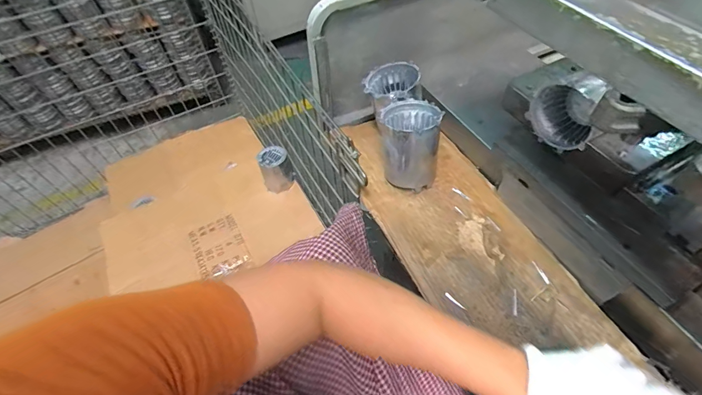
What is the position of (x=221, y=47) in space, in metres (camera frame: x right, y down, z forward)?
(-0.457, -0.531, 1.271)

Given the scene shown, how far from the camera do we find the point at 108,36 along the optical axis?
5.039ft

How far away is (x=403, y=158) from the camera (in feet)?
1.836

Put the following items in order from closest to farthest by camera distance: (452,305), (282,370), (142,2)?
(282,370) < (452,305) < (142,2)

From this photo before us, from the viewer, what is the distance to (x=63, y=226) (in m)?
1.413

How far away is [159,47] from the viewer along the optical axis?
62.14 inches

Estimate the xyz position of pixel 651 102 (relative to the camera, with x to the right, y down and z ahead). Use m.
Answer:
(0.236, -0.074, 0.282)

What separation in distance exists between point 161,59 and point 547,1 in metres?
1.733

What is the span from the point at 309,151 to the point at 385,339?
0.575 m

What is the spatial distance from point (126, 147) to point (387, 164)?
5.985 ft

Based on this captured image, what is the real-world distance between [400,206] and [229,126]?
3.521 ft

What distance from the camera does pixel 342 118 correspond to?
728 mm

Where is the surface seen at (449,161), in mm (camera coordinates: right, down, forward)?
(178, -65, 648)

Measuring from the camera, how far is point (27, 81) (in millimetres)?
1475

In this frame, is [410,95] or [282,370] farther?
[410,95]

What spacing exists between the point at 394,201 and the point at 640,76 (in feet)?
1.202

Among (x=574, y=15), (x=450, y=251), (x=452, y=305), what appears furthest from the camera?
(x=450, y=251)

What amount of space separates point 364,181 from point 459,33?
396 mm

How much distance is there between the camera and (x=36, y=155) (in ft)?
5.720

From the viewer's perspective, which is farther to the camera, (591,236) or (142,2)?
(142,2)

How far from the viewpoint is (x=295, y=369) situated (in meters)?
0.427

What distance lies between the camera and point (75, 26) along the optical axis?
1.350 m

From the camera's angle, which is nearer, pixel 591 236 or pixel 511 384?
pixel 511 384
